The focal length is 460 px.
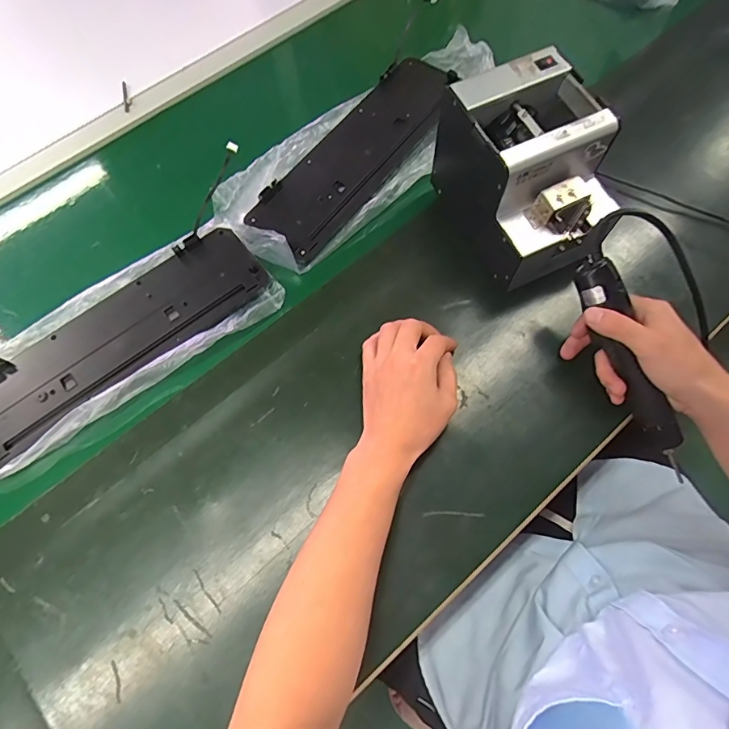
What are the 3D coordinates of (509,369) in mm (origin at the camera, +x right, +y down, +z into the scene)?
(160, 6, 507)

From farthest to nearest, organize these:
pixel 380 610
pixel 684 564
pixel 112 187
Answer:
1. pixel 112 187
2. pixel 684 564
3. pixel 380 610

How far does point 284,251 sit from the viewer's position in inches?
21.38

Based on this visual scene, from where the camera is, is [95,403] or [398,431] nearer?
[398,431]

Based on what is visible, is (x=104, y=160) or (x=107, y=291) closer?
(x=107, y=291)

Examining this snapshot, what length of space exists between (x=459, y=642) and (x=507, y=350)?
32.6cm

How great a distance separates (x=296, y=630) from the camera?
0.362m

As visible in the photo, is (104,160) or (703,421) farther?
(104,160)

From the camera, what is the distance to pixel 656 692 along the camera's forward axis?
0.244 m

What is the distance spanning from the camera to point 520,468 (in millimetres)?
471

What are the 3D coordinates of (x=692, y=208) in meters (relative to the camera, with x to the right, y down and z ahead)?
(0.404, -0.193, 0.567)

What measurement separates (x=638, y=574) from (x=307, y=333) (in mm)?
425

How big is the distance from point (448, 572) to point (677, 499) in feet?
1.082

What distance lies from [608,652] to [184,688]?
351 mm

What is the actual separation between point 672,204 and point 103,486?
2.392ft

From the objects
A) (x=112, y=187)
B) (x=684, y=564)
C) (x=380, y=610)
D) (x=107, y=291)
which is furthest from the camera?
(x=112, y=187)

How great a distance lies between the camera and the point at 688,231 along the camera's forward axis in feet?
1.854

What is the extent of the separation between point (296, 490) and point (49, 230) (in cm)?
47.9

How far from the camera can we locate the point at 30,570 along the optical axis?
447 millimetres

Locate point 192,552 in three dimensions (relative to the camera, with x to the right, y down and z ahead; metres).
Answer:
(-0.168, 0.183, 0.450)

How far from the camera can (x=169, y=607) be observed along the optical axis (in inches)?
17.04

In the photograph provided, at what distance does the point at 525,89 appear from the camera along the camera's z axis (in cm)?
46.7

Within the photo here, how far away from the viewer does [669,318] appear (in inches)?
17.29
